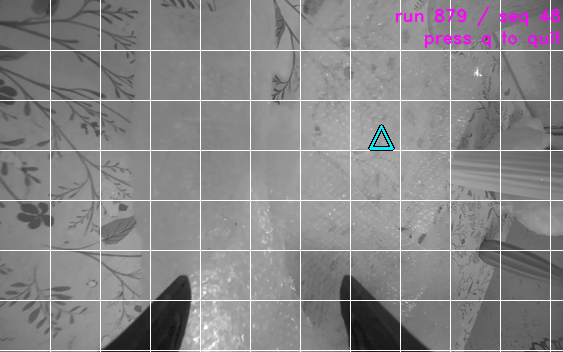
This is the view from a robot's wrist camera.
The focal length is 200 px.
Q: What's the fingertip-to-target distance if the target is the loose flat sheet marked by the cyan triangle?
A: 23.5 cm
